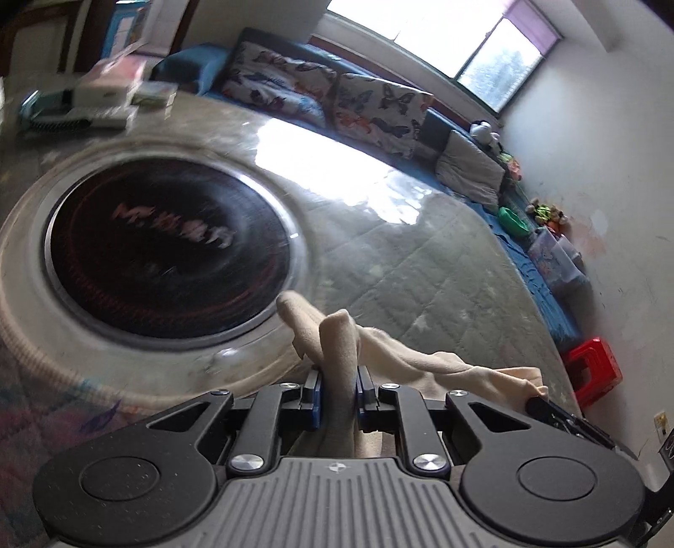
The distance from the camera to the spot at column 110, row 241 comes out to 7.8 inches.
As for the spot at column 493, row 179 and the spot at column 463, row 113, the farther away is the spot at column 463, row 113.
The camera depth at the spot at column 73, row 260 is 6.7 inches.
Looking through the camera, the spot at column 118, row 195 is about 8.9 inches away.
